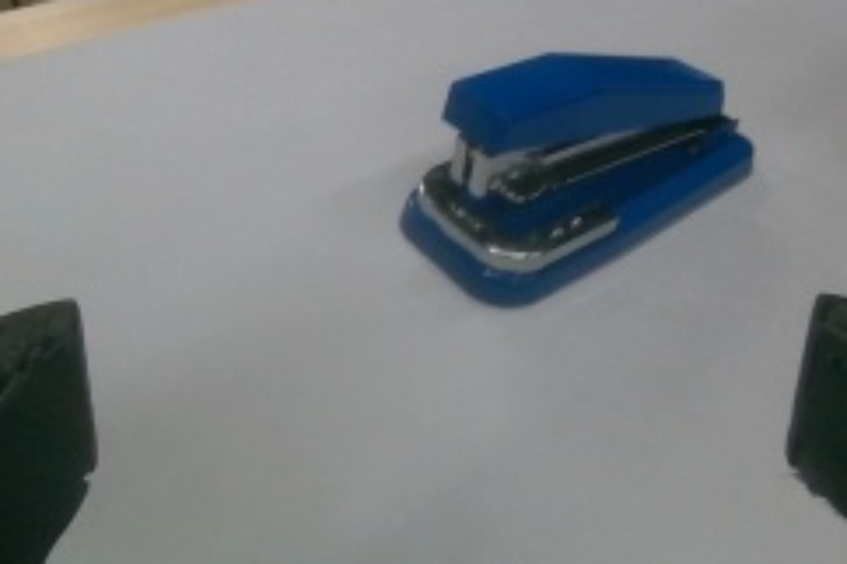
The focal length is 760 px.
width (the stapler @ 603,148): 0.069 meters
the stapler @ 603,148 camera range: 0.246 meters
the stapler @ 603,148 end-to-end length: 0.116 meters
